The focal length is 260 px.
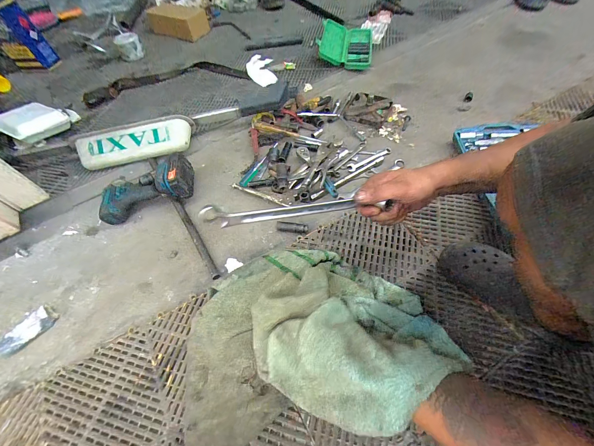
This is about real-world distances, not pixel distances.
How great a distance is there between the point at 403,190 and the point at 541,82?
0.975 meters

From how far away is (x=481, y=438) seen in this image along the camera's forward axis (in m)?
0.236

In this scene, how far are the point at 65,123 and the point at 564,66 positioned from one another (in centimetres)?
172.7

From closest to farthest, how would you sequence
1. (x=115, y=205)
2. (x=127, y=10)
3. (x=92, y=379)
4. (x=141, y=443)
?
(x=141, y=443), (x=92, y=379), (x=115, y=205), (x=127, y=10)

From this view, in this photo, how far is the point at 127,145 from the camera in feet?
2.507

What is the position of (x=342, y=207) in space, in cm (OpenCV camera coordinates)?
(6.3, -2.2, 35.9)

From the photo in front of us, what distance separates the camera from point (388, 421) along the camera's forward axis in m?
0.275

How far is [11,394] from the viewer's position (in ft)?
1.613

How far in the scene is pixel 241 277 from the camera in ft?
1.651

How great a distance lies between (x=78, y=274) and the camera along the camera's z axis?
2.025 ft

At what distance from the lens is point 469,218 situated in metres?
0.615

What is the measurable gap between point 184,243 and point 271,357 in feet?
1.277

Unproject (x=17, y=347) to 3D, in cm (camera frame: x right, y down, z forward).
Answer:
(-56.8, 25.2, 52.8)

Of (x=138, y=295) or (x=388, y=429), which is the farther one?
(x=138, y=295)

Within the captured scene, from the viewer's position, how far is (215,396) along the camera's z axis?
0.450 m

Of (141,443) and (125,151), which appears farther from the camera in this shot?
(125,151)

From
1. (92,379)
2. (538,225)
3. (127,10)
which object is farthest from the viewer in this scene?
(127,10)

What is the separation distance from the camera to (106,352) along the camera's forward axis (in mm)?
511

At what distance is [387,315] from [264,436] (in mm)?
284

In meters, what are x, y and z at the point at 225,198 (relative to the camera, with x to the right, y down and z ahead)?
(-0.200, -0.069, 0.726)

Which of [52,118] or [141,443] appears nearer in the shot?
[141,443]

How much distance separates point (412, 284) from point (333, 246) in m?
0.185

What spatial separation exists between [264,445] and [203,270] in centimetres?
35.3
